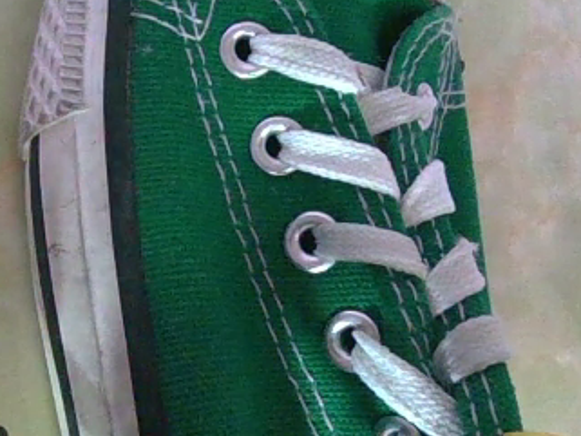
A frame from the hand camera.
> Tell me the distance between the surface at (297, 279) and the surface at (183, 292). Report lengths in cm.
2 centimeters
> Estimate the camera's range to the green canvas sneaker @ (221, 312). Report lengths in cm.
11 centimeters
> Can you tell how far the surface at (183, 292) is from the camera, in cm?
10 centimeters
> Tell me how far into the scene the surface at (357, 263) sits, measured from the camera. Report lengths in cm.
11 centimeters
